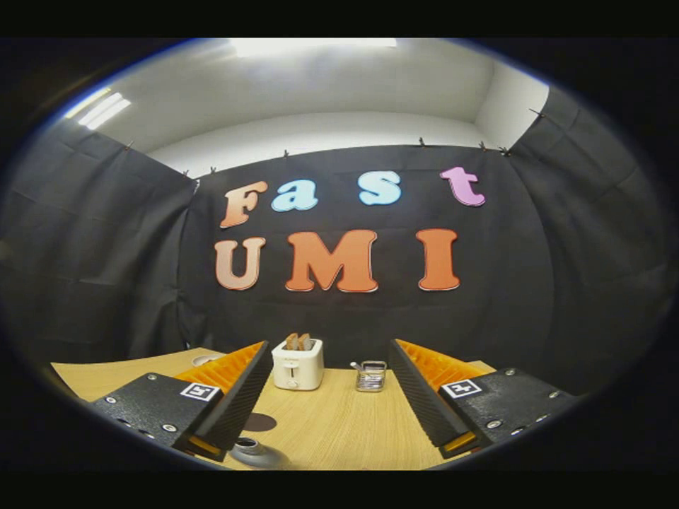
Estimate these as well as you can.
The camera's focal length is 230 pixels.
Straight-line distance, the white toaster at (x=298, y=364) to the point at (x=349, y=203): 728 mm.
distance from the point at (x=312, y=386) to the wooden table at (x=346, y=431) is roughly 215 mm
The distance between the camera and the point at (x=349, y=203) comes out to 956 mm.
Between the white toaster at (x=298, y=364) and the dark round coaster at (x=259, y=422), the one that lies farther from the camera is the white toaster.
